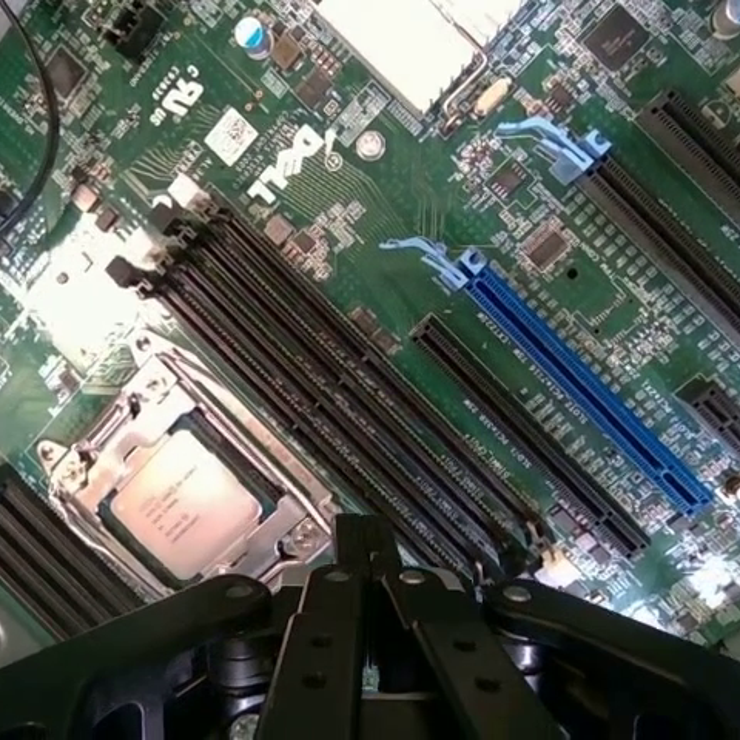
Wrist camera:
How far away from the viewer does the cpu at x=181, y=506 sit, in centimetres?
20.0 centimetres.
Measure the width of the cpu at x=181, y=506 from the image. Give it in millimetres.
39 millimetres.
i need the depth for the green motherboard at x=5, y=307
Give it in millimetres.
207 millimetres.
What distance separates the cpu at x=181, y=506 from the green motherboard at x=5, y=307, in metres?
0.091 metres.
